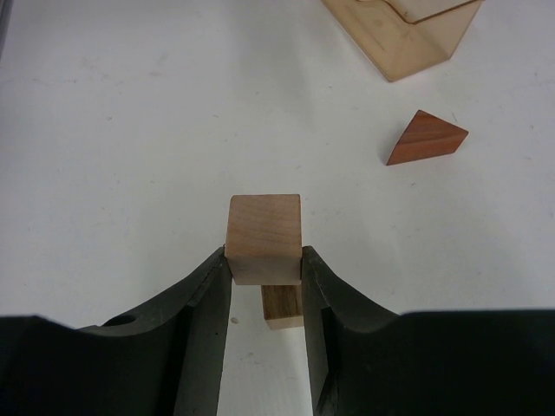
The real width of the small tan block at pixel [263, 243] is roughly 0.029 m.
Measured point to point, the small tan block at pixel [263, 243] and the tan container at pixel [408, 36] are 0.234 m apart.
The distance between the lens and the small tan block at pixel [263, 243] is 0.132 m.
